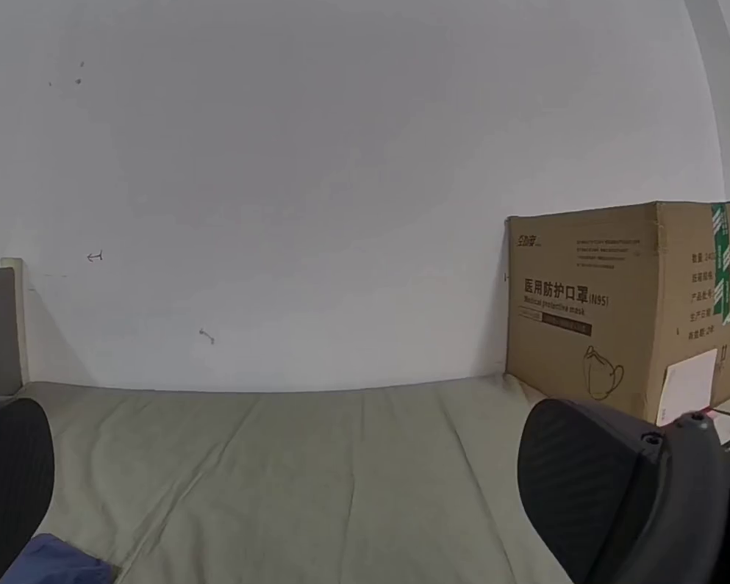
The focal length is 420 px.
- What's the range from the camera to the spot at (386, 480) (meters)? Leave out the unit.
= 0.725
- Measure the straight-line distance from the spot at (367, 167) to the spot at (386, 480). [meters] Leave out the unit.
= 0.836
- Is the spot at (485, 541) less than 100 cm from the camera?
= yes
